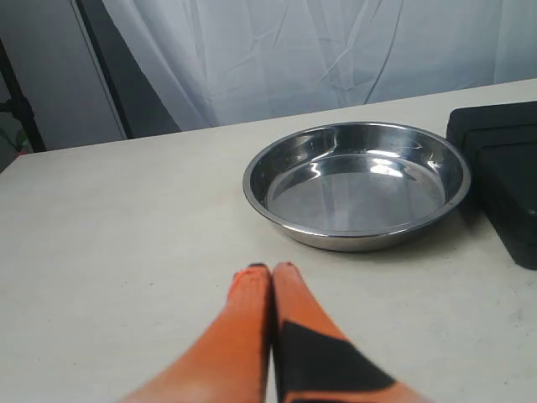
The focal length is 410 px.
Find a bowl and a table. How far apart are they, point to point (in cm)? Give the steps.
Bowl: at (357, 181), depth ~ 49.6 cm
Table: at (126, 217), depth ~ 50.4 cm
Difference in the image plane ~ 28.3 cm
Depth difference = 50.4 - 49.6 = 0.8 cm
Straight-line distance = sqrt(difference in the image plane**2 + depth difference**2) = sqrt(28.3**2 + 0.8**2) = 28.3 cm
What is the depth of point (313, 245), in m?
0.390
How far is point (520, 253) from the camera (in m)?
0.341
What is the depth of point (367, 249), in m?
0.378
